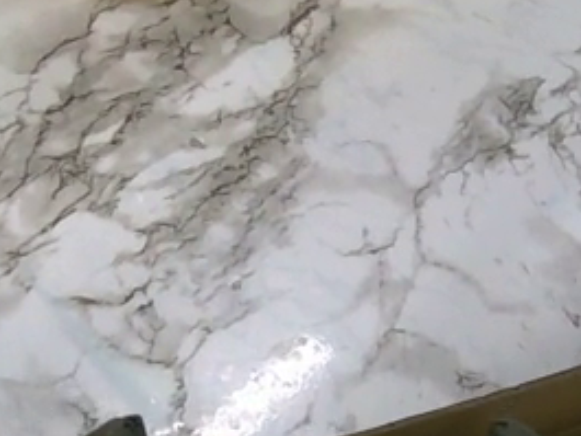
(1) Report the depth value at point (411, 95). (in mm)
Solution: ~432 millimetres
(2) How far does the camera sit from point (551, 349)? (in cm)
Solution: ~36.4 centimetres
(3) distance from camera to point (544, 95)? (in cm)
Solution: ~46.6 centimetres
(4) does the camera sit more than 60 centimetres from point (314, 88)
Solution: no
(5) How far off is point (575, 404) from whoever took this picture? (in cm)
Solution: ~16.9 centimetres
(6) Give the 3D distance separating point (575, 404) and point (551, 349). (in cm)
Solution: ~20.4 centimetres
